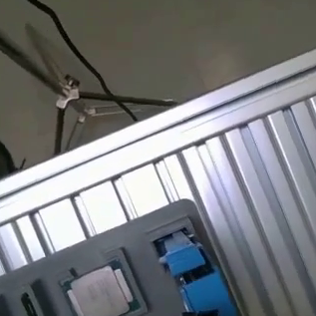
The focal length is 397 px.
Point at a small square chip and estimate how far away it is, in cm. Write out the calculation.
Position in the image: (100, 294)
Edge pixels: (72, 308), (128, 285)
Size in pixels = √((128 - 72)² + (308 - 285)²) = 61 px
Actual size ≈ 5.1 cm
Depth = focal length × actual size / size in pixels = 397 × 5.1 / 61 = 33.2 cm
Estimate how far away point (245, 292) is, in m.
0.345
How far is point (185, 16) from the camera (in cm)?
115.5
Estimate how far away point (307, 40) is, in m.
1.147
